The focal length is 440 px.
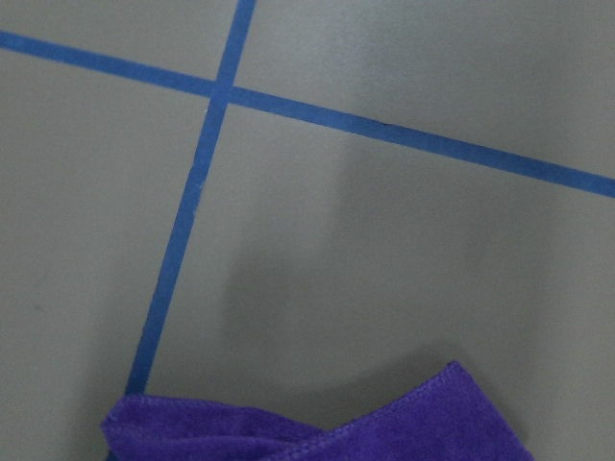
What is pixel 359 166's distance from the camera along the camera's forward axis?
240mm

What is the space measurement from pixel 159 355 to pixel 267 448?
0.074 metres

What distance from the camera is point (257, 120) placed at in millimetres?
243

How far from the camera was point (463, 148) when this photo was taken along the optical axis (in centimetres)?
24.0

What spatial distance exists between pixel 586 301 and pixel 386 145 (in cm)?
13.3

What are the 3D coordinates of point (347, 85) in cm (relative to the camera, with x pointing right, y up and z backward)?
(2.1, 7.9, -24.3)

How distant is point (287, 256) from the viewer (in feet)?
0.775

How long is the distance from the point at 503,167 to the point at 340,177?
0.087 m

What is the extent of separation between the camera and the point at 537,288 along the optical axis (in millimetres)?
233

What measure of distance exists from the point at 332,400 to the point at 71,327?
5.61 inches

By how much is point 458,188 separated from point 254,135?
4.49 inches

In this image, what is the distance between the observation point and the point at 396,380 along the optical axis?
0.230 meters

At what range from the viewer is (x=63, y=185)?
241 millimetres

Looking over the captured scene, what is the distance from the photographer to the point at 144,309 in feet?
0.769

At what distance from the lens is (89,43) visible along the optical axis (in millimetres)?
247

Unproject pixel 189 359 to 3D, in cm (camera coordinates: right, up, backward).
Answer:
(-6.2, -6.8, -23.2)

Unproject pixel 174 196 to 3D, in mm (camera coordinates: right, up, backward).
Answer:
(-72, 18, -239)

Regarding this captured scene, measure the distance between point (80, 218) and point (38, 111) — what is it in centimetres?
6.5
